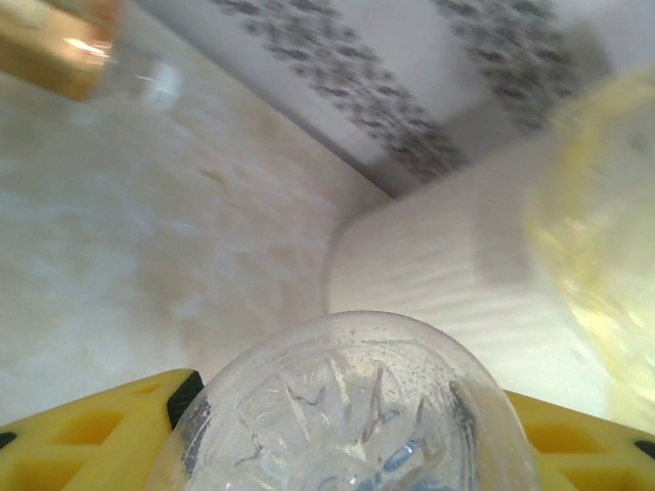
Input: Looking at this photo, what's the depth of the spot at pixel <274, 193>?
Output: About 369mm
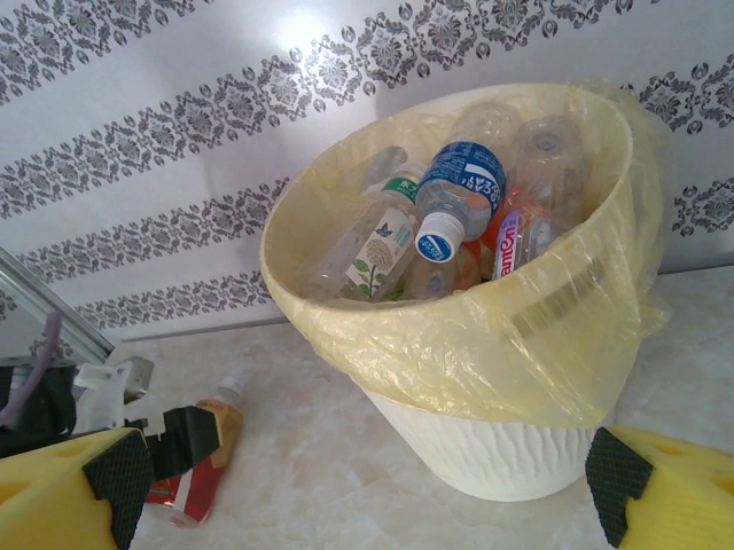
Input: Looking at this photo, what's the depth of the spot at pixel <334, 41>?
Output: About 446mm
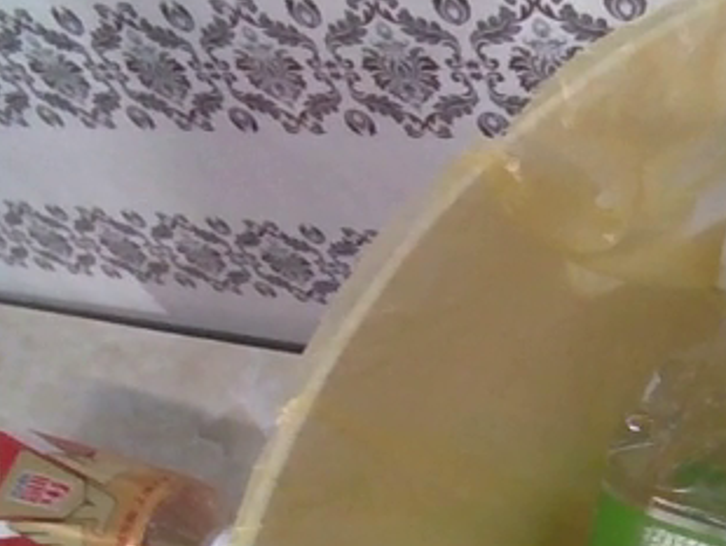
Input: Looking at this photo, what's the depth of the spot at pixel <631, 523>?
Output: About 185mm
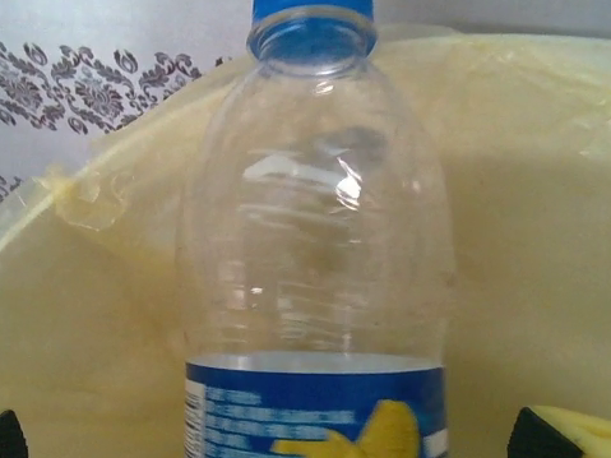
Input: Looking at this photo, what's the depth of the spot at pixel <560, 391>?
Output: About 234mm
